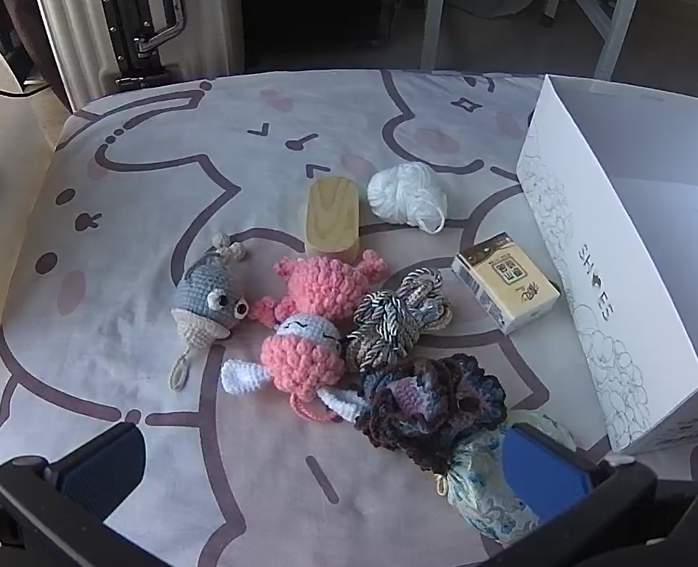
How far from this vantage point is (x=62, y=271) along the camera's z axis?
432 millimetres

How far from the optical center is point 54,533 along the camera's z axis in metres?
0.068

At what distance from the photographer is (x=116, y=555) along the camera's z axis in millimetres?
66

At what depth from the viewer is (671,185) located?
0.498 metres

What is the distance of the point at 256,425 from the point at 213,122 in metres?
0.332

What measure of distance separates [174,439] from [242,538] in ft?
0.274

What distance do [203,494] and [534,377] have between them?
0.241 m

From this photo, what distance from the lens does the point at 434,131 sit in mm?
542

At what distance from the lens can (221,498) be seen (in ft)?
1.062

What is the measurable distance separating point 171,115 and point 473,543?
497mm

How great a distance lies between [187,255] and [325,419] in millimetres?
187

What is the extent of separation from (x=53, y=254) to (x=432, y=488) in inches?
14.63

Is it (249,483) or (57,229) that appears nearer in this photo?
(249,483)

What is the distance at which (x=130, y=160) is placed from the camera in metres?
0.512

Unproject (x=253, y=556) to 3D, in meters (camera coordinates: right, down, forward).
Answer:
(-0.057, 0.164, 0.301)

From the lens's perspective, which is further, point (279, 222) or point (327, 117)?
point (327, 117)

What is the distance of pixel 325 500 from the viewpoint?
32.2cm

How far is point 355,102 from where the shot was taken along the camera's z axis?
57.0cm

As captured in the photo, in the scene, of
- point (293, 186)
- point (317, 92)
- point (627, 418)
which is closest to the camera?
point (627, 418)

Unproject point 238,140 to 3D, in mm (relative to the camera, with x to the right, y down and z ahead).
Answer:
(-108, -143, 527)

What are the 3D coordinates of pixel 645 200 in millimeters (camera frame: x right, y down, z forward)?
(290, -85, 481)

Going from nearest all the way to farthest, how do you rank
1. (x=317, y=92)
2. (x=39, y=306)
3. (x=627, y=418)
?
(x=627, y=418)
(x=39, y=306)
(x=317, y=92)

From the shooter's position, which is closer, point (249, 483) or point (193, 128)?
point (249, 483)
